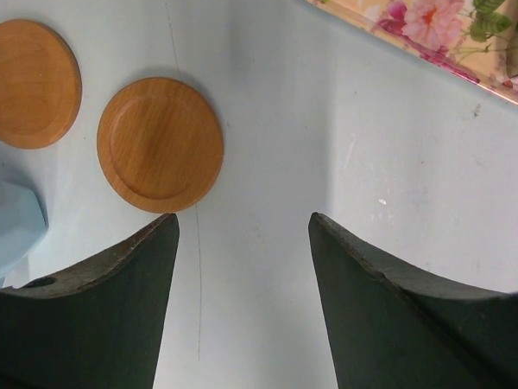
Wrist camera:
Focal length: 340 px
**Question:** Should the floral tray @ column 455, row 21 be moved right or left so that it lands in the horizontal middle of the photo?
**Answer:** left

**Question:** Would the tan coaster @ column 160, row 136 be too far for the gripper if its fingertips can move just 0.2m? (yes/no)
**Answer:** no

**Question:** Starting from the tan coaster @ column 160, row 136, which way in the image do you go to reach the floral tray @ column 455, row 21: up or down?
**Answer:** up

